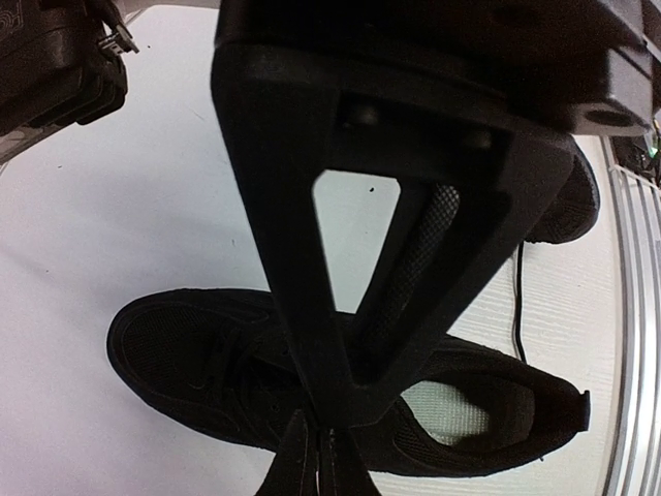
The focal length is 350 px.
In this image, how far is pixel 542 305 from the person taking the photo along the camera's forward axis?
0.258m

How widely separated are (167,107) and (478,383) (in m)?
0.374

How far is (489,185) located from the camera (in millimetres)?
48

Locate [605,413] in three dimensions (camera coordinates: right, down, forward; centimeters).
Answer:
(25.3, 15.3, 21.5)

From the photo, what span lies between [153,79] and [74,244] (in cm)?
21.7

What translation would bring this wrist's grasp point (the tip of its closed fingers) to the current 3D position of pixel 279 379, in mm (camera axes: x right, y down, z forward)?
(-20, 11, 58)

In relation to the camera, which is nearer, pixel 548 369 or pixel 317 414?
pixel 317 414

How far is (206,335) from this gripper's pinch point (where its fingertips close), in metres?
0.100

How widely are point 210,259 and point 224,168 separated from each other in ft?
0.285

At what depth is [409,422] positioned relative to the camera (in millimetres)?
137

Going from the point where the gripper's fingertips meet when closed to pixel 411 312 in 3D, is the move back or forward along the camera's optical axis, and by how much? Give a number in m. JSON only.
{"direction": "back", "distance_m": 0.024}

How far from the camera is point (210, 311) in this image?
0.186m

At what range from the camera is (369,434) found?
0.136 metres

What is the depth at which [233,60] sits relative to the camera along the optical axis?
3.4 cm

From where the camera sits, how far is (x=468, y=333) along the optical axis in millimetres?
248

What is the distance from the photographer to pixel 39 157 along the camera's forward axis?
0.306 metres

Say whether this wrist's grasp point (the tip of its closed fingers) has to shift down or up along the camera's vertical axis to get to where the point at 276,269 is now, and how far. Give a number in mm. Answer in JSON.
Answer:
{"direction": "up", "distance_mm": 48}

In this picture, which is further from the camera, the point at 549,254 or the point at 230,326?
the point at 549,254

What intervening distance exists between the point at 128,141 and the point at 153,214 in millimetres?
102

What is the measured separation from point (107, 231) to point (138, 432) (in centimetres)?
17.0

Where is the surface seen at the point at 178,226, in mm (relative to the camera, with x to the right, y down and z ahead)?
(-119, -12, 276)

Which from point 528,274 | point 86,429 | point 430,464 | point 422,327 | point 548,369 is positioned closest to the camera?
point 422,327

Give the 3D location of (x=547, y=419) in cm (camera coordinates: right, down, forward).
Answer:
(11.3, 8.8, 13.5)

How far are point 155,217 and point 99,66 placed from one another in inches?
9.84

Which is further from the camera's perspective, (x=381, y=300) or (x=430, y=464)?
(x=430, y=464)

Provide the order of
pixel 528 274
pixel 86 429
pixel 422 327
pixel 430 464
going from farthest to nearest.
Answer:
pixel 528 274 > pixel 86 429 > pixel 430 464 > pixel 422 327

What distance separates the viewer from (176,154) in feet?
1.010
